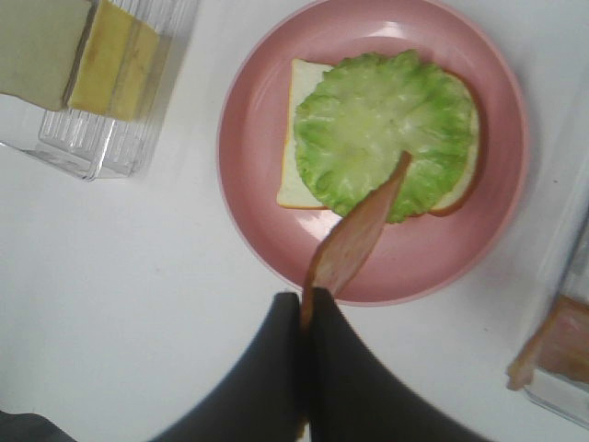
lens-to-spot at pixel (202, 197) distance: 37cm
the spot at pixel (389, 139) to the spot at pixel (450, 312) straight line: 12cm
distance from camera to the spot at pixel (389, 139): 29cm
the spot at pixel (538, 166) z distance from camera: 29cm
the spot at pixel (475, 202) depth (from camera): 29cm
